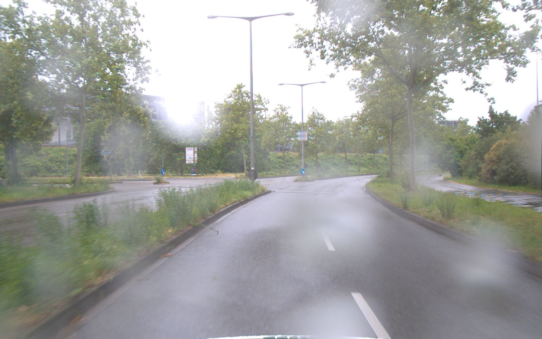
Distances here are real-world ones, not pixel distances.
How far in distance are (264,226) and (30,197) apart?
11.7 metres

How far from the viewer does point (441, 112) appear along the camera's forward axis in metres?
35.9

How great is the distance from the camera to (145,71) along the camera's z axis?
27.8m

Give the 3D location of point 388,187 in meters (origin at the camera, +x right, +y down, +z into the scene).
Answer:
(7.46, 1.32, 30.20)

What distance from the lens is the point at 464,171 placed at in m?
44.2

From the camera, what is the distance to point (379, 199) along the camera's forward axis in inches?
898

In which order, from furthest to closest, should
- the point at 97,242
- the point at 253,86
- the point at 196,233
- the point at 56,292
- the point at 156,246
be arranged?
1. the point at 253,86
2. the point at 196,233
3. the point at 156,246
4. the point at 97,242
5. the point at 56,292

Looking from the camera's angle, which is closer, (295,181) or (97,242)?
(97,242)

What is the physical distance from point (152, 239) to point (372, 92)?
3112 centimetres

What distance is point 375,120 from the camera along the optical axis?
49.8 metres

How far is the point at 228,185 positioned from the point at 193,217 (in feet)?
26.5

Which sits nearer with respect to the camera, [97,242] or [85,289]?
[85,289]

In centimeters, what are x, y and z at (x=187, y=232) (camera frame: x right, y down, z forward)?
(-193, 136, 992)

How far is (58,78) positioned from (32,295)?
23733 mm

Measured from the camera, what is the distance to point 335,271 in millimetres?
7007

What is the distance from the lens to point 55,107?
27241 mm

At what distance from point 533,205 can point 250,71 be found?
16.7m

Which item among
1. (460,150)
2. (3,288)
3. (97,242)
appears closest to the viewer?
(3,288)

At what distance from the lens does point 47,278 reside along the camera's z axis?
440cm

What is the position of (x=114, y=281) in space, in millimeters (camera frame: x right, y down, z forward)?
(-1975, 1341, 5605)

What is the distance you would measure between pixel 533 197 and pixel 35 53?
24.8 meters

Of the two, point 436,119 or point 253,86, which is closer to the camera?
point 253,86

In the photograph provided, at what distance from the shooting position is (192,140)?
213ft
